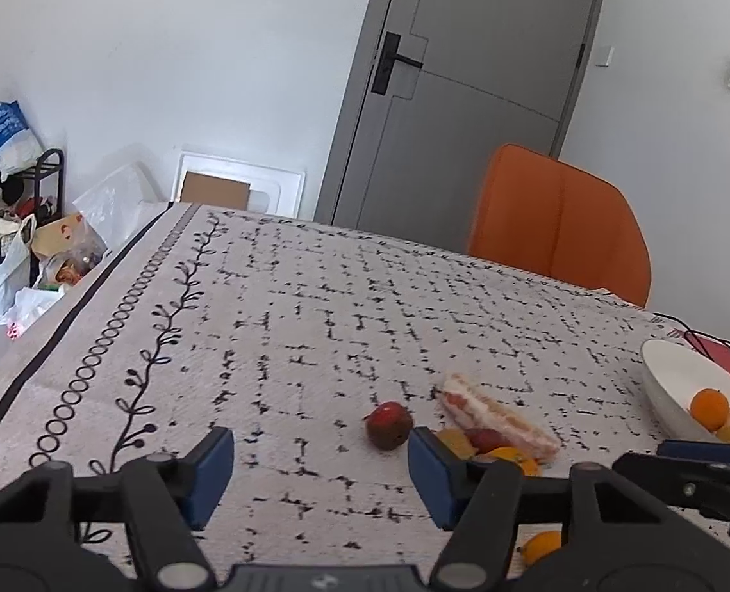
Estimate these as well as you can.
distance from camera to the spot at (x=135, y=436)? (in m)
0.200
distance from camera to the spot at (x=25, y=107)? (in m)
1.408
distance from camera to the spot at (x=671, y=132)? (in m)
1.190
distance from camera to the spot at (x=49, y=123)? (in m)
1.462
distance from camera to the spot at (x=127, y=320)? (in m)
0.278
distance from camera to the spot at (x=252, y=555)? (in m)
0.163
